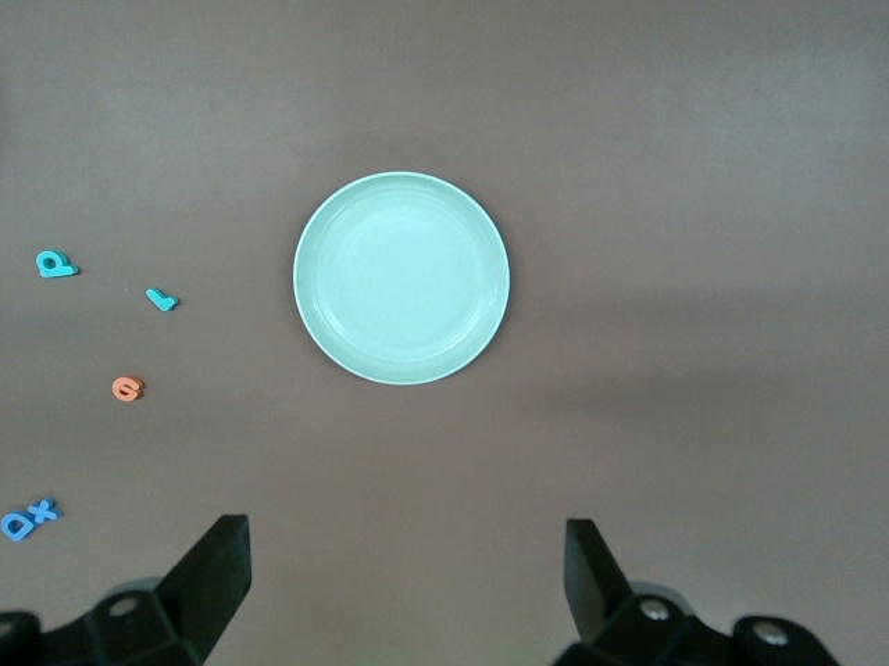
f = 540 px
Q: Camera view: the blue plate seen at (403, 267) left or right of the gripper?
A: Confirmed: left.
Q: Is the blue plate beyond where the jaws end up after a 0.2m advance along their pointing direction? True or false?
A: True.
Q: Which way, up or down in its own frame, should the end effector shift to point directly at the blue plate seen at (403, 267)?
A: Go up.
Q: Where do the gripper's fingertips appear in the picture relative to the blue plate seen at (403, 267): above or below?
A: The gripper's fingertips appear below the blue plate seen at (403, 267) in the picture.
